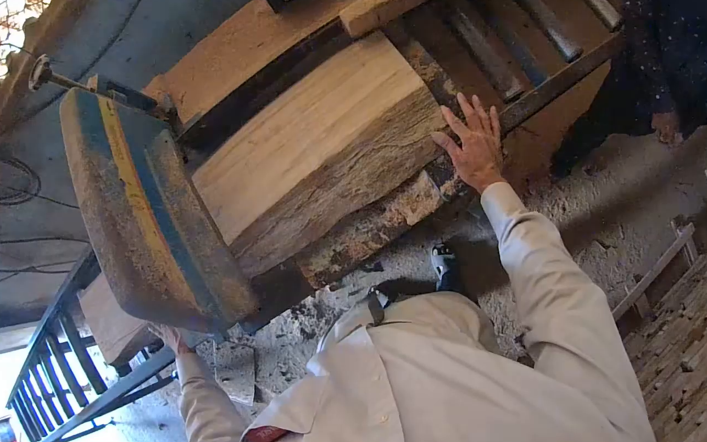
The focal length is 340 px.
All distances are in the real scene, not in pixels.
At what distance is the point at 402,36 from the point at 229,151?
0.438 meters

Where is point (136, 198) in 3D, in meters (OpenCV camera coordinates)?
(-0.352, -0.033, 0.462)

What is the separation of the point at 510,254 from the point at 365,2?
0.515 metres

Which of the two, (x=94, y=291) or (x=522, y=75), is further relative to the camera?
(x=94, y=291)

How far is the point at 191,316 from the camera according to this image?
0.449 meters

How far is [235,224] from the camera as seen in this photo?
0.640 meters

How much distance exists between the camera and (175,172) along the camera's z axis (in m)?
0.538

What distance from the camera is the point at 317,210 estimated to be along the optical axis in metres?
0.626

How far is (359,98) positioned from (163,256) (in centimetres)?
43.9

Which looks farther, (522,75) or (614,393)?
(522,75)

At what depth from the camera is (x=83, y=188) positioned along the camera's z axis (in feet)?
1.239

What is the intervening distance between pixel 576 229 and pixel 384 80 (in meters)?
1.366

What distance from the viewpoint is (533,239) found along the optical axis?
0.454 meters

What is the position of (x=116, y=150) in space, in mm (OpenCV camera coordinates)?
(-414, -118, 472)

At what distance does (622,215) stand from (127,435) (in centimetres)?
402.4

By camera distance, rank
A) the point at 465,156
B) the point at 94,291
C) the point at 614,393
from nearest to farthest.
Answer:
the point at 614,393, the point at 465,156, the point at 94,291

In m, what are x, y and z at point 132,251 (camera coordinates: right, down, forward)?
(-0.307, 0.046, 0.394)

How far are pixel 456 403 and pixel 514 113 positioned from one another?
1.791 ft

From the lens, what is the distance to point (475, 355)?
33.9 cm

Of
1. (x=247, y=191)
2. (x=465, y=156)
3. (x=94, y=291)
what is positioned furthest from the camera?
(x=94, y=291)

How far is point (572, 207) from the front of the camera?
4.544ft

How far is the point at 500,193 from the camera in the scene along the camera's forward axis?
0.508m

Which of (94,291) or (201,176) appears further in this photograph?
(94,291)
